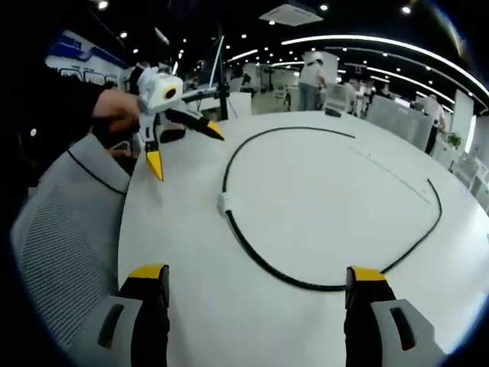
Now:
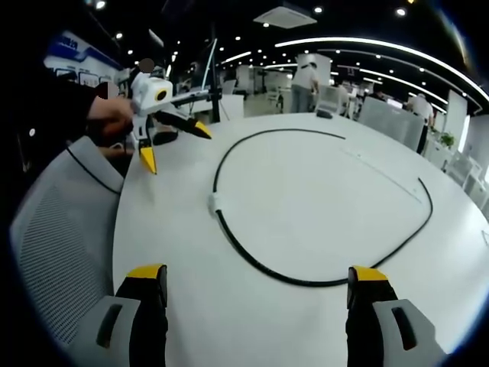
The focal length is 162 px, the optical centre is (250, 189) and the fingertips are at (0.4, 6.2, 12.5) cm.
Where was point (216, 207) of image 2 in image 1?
[226, 208]
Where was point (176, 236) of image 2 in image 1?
[183, 237]
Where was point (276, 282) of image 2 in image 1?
[285, 285]
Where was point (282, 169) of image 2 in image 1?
[292, 167]
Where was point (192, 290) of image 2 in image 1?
[198, 292]
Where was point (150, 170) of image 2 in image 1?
[157, 175]
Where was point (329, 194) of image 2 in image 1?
[340, 194]
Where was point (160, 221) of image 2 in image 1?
[167, 221]
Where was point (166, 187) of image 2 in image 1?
[174, 187]
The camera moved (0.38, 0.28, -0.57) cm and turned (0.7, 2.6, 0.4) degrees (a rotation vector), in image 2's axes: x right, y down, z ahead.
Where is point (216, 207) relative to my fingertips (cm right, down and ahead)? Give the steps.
Match in image 1: (226, 208)
Lens distortion: small
With the camera's turn undone = (226, 208) rotated by (-0.7, -2.6, -0.4) degrees = (219, 210)
Parallax in x = 219 - 216 = 3 px, too small to triangulate
Depth by eye ~ 23.6 cm
Right of the camera = (x - centre x) * depth / focal length = (216 - 250) * 23.6 / 162 = -5.0 cm
Down from the camera = (y - centre y) * depth / focal length = (207 - 189) * 23.6 / 162 = 2.6 cm
Offset = (right, down, depth) - fingertips = (-5.0, 2.6, 23.6) - (0.4, 6.2, 12.5) = (-5.4, -3.6, 11.1) cm
If I closed now, would that point be between the fingertips? no
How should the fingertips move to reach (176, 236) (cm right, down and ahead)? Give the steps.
Match in image 1: (183, 237)
Lens distortion: small
With the camera's turn undone = (183, 237) rotated by (-0.7, -2.6, -0.4) degrees = (174, 241)
Parallax in y = 241 - 236 = 5 px, too small to triangulate
Depth by eye ~ 19.5 cm
Right of the camera ~ -9.8 cm
Down from the camera ~ 6.3 cm
Offset = (right, down, depth) - fingertips = (-9.8, 6.3, 19.5) - (0.4, 6.2, 12.5) = (-10.2, 0.1, 7.0) cm
If I closed now, would that point be between the fingertips? no
